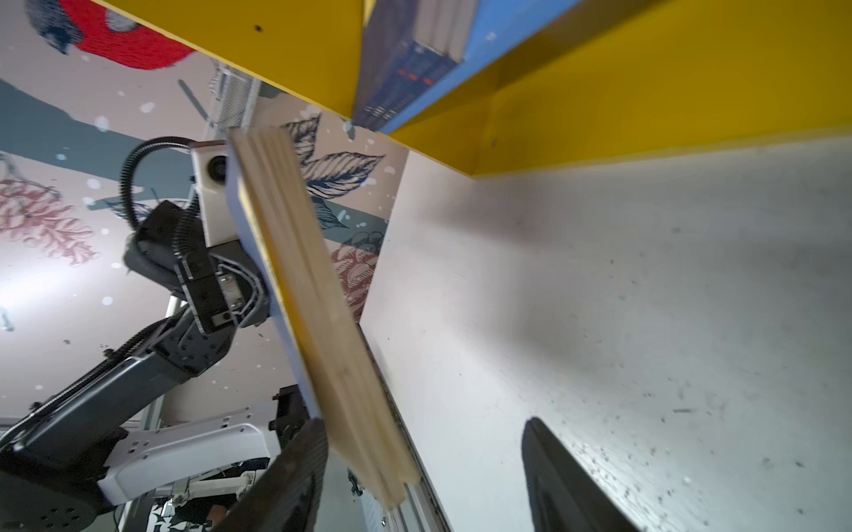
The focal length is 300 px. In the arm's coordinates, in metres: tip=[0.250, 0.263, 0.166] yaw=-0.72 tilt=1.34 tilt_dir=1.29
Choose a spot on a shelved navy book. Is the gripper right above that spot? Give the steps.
Shelved navy book: pixel (415, 32)
Spot straight below the gripper: (677, 451)
Gap right in the image ≈ 0.036 m (as if seen from straight overhead; perspective puts the point's pixel left of the landing spot)
Gap up in the image ≈ 0.165 m
Image right, in the arm's axes = (cos(yaw), sin(yaw)) = (cos(-0.72), sin(-0.72)) = (0.752, -0.659)
Image up, in the arm's axes = (-sin(yaw), cos(yaw)) = (0.659, 0.752)
Move = gap right × image right + gap up × image up = 0.036 × (0.752, -0.659) + 0.165 × (0.659, 0.752) = (0.136, 0.100) m
Target = tip + move = (0.250, 0.263) + (0.136, 0.100) = (0.386, 0.363) m
Length of the move = √(0.136² + 0.100²) = 0.169 m
Lined up (within 0.02 m)? 0.169 ≥ 0.02, so no
